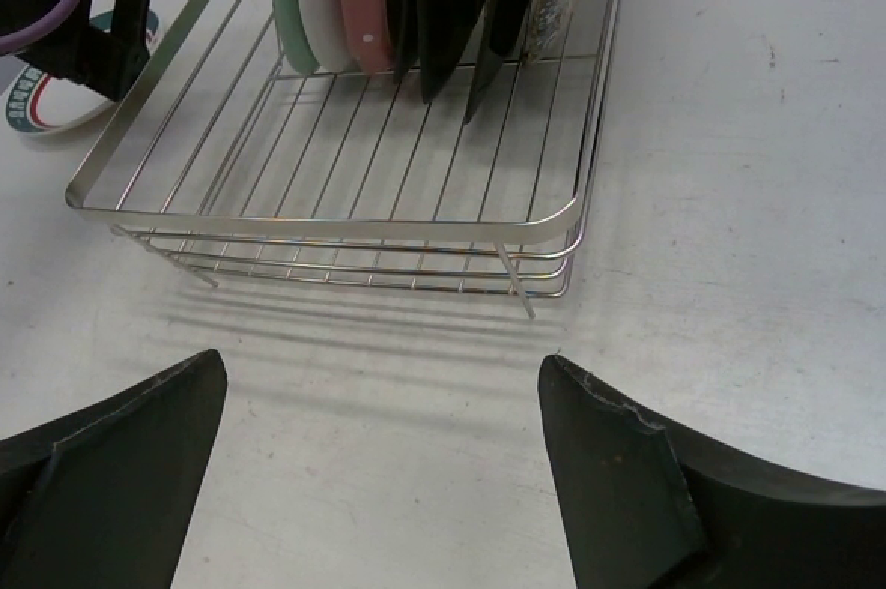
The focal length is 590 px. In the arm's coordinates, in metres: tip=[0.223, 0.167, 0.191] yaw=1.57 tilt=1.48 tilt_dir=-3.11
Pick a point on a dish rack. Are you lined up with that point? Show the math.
Dish rack: at (235, 166)
Spot straight below the gripper: (507, 526)
Offset right in the image ≈ -0.202 m
Offset up in the image ≈ 0.305 m
Image right, in the arm's axes = (cos(yaw), sin(yaw)) = (cos(1.57), sin(1.57)) = (0.001, 1.000)
Image up, in the arm's axes = (-sin(yaw), cos(yaw)) = (-1.000, 0.001)
Move = offset right × image right + offset up × image up = -0.202 × (0.001, 1.000) + 0.305 × (-1.000, 0.001) = (-0.305, -0.202) m
Target = tip + move = (0.223, 0.167) + (-0.305, -0.202) = (-0.082, -0.035) m
Distance to move = √((-0.305)² + (-0.202)²) = 0.366 m
Lined up (within 0.02 m)? 0.366 ≥ 0.02, so no
